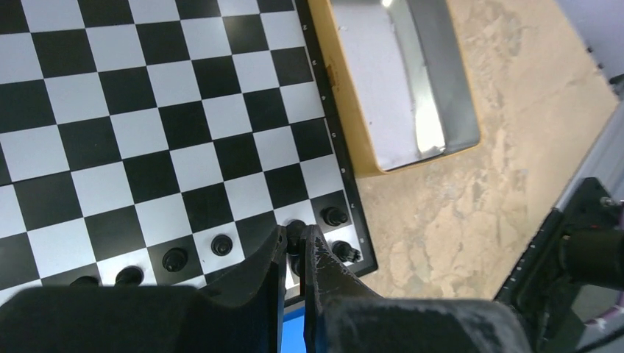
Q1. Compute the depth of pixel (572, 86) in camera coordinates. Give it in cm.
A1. It's roughly 40.4 cm from the lens.

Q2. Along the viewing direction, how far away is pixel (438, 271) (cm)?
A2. Around 31.8 cm.

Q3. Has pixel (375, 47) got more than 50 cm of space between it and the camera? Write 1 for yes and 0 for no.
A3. 0

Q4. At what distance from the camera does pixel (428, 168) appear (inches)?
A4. Looks like 12.7 in.

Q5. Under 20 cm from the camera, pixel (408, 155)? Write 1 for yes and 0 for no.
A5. 0

